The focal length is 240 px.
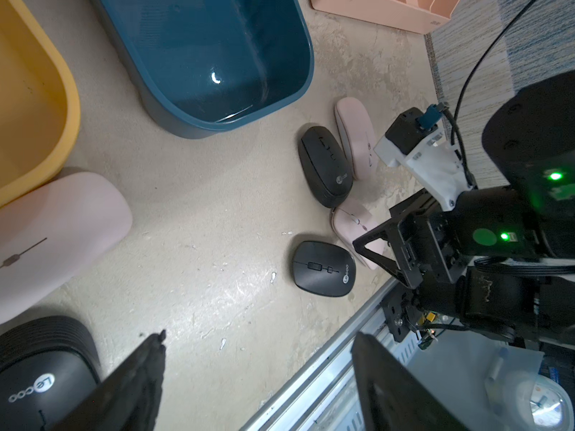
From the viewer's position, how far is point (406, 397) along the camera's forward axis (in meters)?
0.070

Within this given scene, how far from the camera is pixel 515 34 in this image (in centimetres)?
48.3

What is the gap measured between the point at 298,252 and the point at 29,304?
22.2cm

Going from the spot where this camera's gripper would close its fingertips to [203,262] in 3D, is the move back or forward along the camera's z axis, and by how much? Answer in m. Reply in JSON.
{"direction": "forward", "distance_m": 0.126}

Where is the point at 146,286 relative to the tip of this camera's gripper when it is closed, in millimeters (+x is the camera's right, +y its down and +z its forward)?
(-109, 7, 97)

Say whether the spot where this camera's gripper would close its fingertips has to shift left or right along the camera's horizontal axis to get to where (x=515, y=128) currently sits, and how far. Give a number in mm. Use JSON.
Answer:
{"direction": "right", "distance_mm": 157}

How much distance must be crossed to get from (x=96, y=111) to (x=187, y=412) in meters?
0.250

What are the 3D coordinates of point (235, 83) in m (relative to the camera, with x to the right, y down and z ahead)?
(-0.055, -0.130, 0.246)

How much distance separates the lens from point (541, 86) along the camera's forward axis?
169 mm

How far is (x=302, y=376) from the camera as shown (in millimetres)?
289

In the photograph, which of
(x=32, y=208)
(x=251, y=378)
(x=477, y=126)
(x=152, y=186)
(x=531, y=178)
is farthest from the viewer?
(x=477, y=126)

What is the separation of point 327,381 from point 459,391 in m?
0.375

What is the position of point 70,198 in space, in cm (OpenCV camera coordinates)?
(-15.1, -1.1, 15.4)

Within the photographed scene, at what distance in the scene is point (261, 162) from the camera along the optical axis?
0.264 metres

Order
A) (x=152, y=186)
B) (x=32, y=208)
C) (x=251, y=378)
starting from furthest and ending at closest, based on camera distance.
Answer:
1. (x=251, y=378)
2. (x=152, y=186)
3. (x=32, y=208)

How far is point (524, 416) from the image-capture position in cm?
55.2

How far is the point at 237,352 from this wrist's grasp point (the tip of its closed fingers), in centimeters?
16.9

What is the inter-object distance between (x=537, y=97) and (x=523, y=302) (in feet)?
0.807

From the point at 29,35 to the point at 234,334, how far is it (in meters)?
0.251

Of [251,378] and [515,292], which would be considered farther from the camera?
[515,292]

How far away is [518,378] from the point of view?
1.966ft

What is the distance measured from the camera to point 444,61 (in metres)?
0.564

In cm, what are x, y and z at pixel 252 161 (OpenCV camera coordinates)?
(-3.9, -5.5, 25.7)

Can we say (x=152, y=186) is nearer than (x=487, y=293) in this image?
Yes

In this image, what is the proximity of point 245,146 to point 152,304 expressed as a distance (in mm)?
166

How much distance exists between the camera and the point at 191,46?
0.219 meters

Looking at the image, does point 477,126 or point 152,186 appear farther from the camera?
point 477,126
